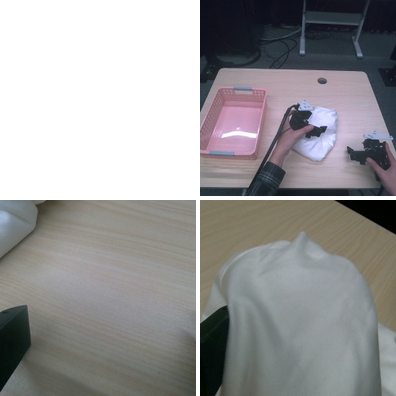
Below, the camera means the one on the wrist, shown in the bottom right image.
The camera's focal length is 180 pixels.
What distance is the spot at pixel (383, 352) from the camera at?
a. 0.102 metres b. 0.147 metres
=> b. 0.147 metres
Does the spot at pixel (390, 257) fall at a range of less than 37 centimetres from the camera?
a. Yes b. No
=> a. Yes
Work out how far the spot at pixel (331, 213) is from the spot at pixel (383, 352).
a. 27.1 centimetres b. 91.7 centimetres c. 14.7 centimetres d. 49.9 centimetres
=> a. 27.1 centimetres
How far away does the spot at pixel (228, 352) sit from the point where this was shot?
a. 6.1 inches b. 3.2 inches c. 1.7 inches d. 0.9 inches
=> b. 3.2 inches
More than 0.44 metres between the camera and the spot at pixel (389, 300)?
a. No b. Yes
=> a. No
